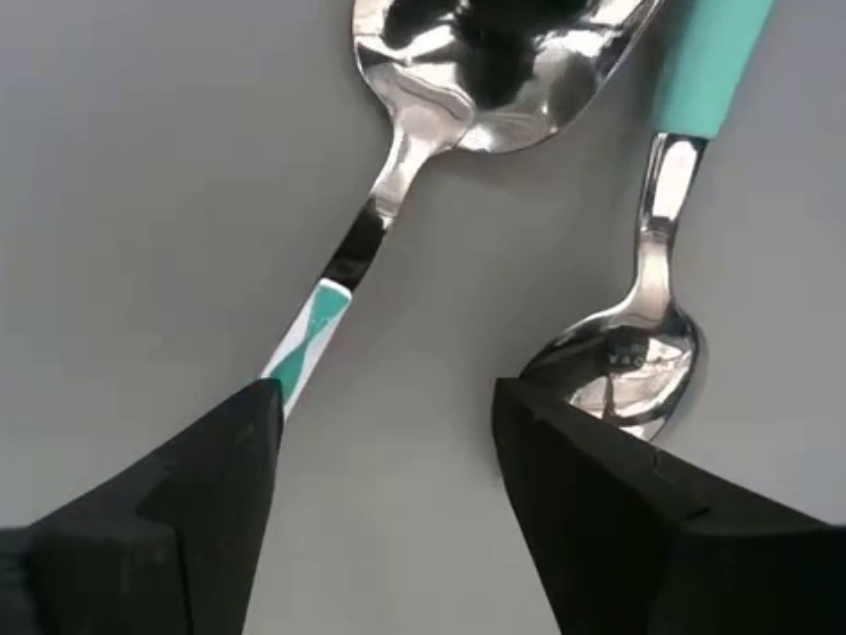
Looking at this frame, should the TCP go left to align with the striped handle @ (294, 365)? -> Yes
